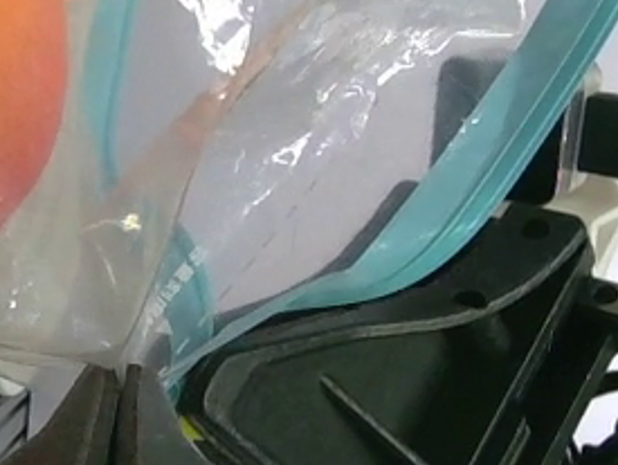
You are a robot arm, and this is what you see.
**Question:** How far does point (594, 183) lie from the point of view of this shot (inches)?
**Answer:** 10.7in

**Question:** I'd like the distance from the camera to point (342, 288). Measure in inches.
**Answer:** 7.6in

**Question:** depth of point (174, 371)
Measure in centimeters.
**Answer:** 15.6cm

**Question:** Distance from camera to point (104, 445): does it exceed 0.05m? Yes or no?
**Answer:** yes

